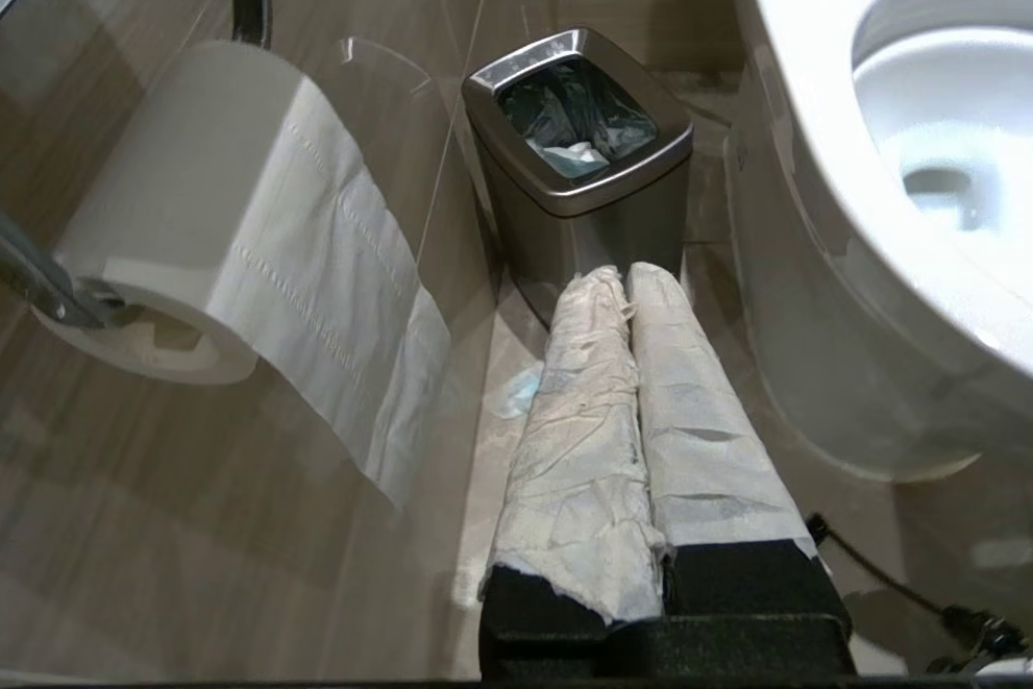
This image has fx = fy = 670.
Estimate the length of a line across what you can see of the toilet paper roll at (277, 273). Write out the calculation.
Physical size ~ 10.6 cm
Edges: (224, 383), (347, 132)
Apparent size = sqrt((347 - 224)**2 + (383 - 132)**2) = 280 px
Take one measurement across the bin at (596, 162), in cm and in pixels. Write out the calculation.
Physical size ~ 23.0 cm
Edges: (491, 201), (692, 127)
Apparent size = sqrt((692 - 491)**2 + (201 - 127)**2) = 214 px
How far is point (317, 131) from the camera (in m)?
0.24
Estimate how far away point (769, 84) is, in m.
0.53
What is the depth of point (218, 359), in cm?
22.2
